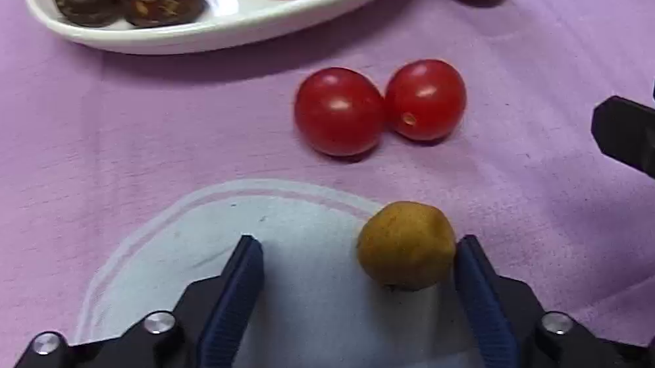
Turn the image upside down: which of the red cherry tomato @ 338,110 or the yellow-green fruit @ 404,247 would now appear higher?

the yellow-green fruit

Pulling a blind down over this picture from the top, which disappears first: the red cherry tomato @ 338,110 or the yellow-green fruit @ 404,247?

the red cherry tomato

